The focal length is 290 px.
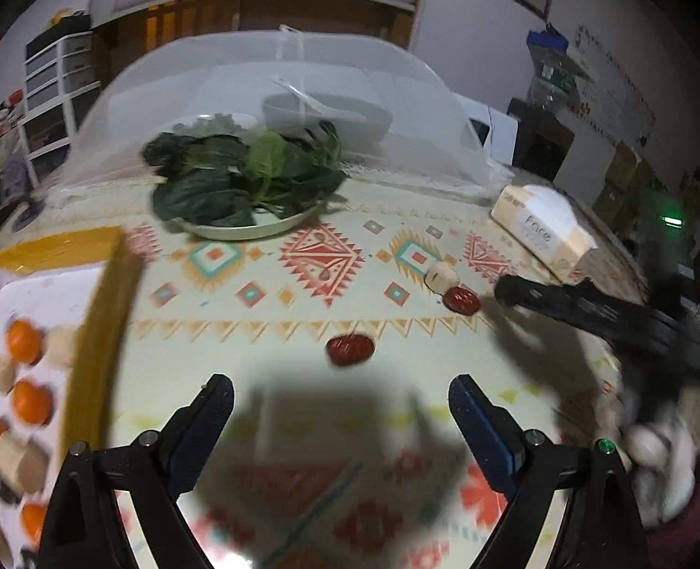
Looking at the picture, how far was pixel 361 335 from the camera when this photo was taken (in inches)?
6.92

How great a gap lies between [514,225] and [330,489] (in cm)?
36.1

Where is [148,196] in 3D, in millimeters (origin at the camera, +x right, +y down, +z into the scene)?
(-238, -109, 267)

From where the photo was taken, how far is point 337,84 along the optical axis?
13.06 inches

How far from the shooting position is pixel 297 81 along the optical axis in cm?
33.8

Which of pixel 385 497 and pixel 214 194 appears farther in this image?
pixel 214 194

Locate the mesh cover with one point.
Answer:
(275, 98)

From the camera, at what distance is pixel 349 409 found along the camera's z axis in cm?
15.6

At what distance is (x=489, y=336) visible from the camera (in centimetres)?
21.4

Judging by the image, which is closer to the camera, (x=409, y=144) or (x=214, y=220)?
(x=214, y=220)

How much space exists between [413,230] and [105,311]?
0.944ft

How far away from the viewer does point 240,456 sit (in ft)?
0.409

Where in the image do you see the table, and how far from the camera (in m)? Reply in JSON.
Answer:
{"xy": [298, 317], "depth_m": 0.195}

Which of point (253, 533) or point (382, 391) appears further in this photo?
point (382, 391)

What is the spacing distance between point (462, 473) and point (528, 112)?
165.0 cm

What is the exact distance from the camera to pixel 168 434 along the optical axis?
0.065 m

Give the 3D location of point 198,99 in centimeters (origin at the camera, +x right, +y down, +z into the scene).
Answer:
(-22.6, -28.5, 32.2)

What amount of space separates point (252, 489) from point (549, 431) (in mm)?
212

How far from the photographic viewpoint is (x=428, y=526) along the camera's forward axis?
11.1 centimetres
